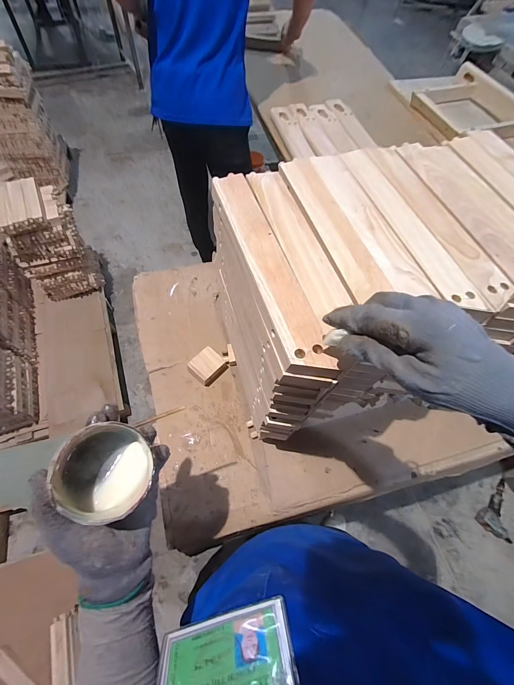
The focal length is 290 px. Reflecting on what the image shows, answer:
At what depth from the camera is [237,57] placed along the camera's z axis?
3.024ft

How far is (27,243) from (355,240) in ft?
4.42

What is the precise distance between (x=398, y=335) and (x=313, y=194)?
252 mm

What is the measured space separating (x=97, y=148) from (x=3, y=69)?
0.74m

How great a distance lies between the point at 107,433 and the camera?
0.927 ft

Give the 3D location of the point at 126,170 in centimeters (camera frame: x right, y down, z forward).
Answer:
(-93.6, -121.4, 207.7)

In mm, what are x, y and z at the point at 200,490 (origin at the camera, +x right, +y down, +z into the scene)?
(-103, 268, 500)

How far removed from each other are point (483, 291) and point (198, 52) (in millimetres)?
1044

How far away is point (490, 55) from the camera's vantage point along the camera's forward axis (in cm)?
187.5

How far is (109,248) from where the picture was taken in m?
1.75

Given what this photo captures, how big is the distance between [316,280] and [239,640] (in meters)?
0.32

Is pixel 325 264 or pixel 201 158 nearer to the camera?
pixel 325 264

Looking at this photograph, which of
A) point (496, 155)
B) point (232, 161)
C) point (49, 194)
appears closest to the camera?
point (496, 155)

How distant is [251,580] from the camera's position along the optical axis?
0.872 ft

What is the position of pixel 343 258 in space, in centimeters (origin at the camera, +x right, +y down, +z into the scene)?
(9.5, -9.1, 32.6)

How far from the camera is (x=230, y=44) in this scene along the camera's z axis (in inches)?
34.90

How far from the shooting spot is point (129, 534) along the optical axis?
0.26 m

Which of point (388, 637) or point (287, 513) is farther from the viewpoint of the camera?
point (287, 513)

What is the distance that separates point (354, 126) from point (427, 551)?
1616mm

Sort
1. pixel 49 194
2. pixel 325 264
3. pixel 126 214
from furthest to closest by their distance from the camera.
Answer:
pixel 126 214
pixel 49 194
pixel 325 264

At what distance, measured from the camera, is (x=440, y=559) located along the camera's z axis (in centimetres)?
112.8

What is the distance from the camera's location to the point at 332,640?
19.8 cm
